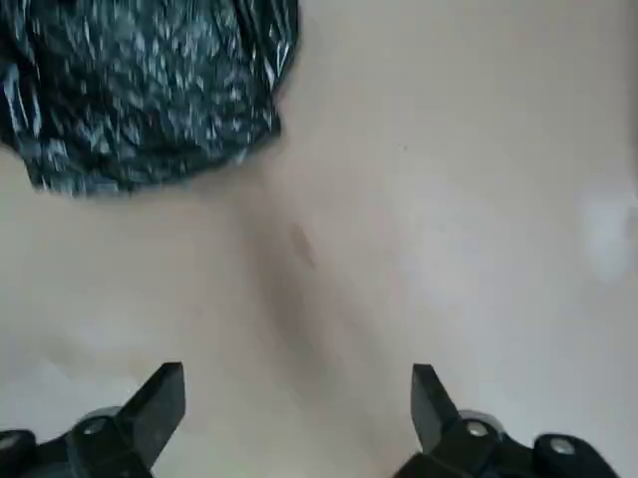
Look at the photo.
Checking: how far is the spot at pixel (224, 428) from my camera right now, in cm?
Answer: About 72.2 centimetres from the camera.
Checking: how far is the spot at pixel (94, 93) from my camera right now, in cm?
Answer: About 46.8 centimetres from the camera.
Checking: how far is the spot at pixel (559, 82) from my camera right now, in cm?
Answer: About 46.6 centimetres from the camera.
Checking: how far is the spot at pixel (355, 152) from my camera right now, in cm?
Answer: About 50.4 centimetres from the camera.
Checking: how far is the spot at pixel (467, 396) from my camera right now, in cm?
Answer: About 68.3 centimetres from the camera.
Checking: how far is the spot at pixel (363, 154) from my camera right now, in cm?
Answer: About 50.5 centimetres from the camera.
